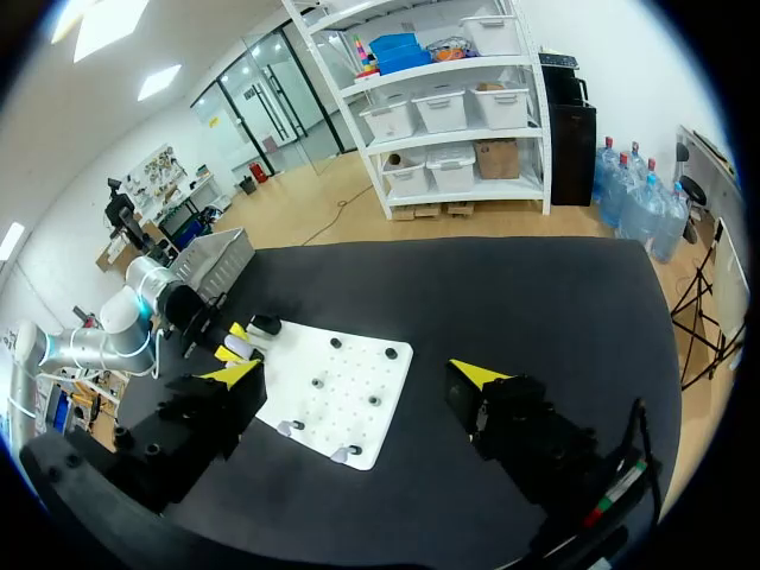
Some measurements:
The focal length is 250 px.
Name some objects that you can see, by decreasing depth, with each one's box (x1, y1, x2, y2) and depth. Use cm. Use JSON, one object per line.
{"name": "white storage bin", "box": [382, 157, 430, 197], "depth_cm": 153.5}
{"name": "white storage bin", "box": [426, 144, 476, 192], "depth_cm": 135.7}
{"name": "cardboard box", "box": [475, 139, 520, 179], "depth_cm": 131.9}
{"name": "white metal shelf", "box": [387, 170, 544, 207], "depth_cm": 129.6}
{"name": "white storage bin", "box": [360, 94, 416, 140], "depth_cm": 125.5}
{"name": "white metal shelf", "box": [367, 118, 543, 156], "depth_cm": 110.0}
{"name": "white storage bin", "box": [412, 84, 468, 133], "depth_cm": 109.4}
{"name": "white storage bin", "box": [470, 83, 528, 129], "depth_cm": 90.0}
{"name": "white pegboard", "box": [256, 321, 413, 470], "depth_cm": 27.8}

